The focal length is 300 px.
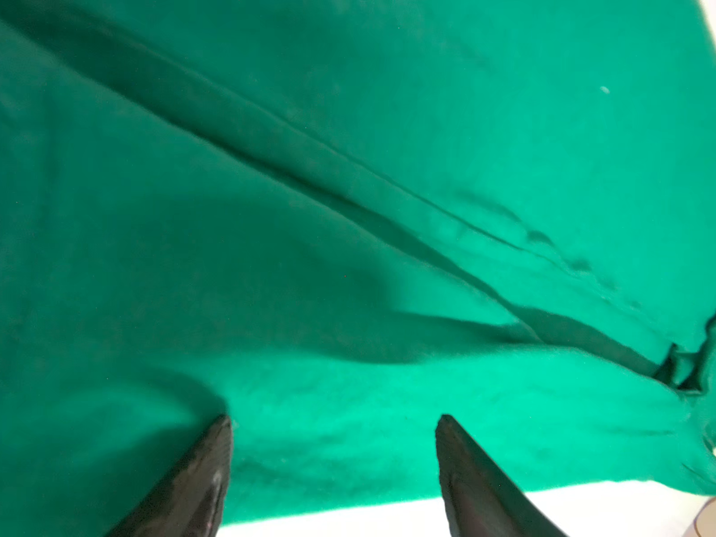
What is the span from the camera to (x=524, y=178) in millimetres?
120

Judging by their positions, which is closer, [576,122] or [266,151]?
[266,151]

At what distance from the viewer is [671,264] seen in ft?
0.62

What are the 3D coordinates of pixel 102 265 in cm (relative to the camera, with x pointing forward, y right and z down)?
(6.9, -6.3, -0.1)

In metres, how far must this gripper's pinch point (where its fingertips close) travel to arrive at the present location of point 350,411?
0.02

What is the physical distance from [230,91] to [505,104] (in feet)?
0.29

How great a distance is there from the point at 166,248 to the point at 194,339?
2.5cm

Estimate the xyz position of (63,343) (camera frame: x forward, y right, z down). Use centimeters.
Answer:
(6.9, -7.3, 1.7)

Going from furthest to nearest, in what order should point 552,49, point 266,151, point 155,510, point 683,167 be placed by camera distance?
point 683,167
point 552,49
point 266,151
point 155,510

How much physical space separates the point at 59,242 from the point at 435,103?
0.11 meters

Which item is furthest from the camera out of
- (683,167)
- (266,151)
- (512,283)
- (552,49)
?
(683,167)

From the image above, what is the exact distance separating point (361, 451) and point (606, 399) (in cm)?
16.7

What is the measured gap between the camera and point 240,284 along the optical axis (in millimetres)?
85

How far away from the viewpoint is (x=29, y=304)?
6.4 cm

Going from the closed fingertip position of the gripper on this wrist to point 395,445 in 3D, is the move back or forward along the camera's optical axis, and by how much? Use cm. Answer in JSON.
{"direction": "forward", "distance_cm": 3.8}

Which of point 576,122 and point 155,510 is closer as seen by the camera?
point 155,510

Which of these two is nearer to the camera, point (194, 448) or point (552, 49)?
point (194, 448)

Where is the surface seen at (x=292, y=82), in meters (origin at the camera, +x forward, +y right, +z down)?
(0.077, -0.017, -0.046)

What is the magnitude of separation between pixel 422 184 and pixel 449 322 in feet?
0.18

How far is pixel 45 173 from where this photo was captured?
0.197ft

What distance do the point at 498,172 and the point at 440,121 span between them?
3.2 cm

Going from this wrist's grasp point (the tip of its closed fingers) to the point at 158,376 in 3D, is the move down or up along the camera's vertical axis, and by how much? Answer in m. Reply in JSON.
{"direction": "up", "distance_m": 0.021}

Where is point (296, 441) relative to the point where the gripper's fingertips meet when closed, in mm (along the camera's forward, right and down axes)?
(14, -14, 9)

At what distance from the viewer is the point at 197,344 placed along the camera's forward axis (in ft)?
0.27

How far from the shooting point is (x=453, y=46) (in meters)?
0.09

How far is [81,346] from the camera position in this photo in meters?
0.07

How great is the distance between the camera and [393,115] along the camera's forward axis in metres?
0.09
